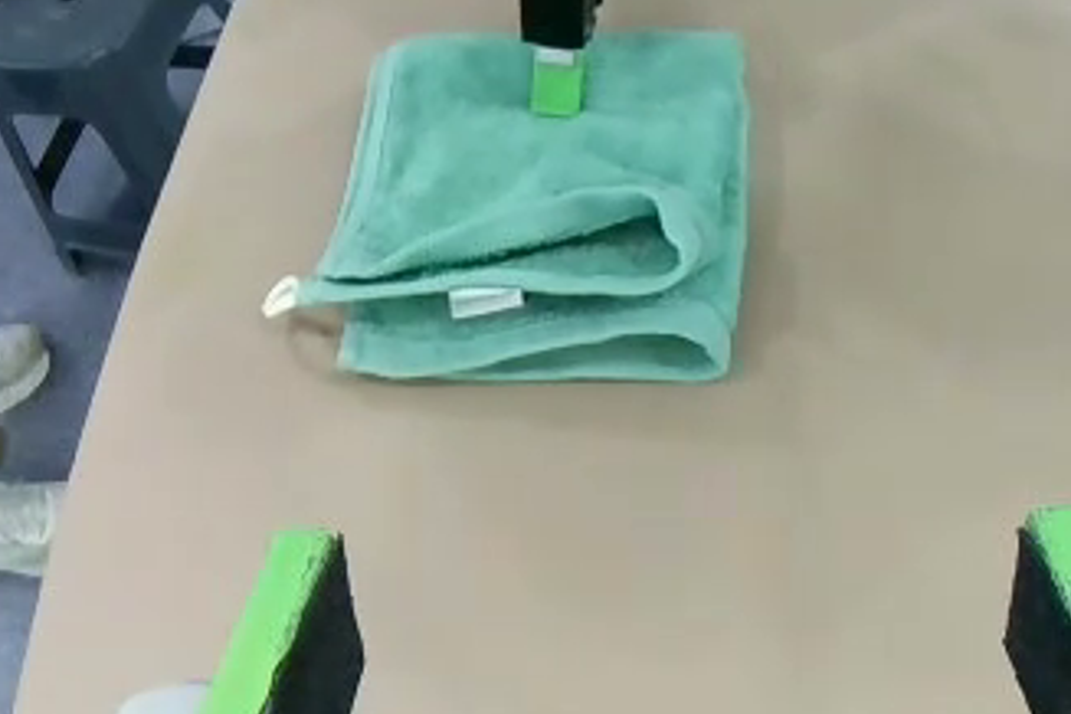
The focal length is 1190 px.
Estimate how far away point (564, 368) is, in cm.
47.7
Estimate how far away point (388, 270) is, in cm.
48.9
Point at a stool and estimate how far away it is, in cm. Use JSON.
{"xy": [76, 37], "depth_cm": 129.9}
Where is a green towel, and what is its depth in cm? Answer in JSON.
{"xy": [594, 234], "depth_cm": 49.9}
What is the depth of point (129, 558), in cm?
43.5
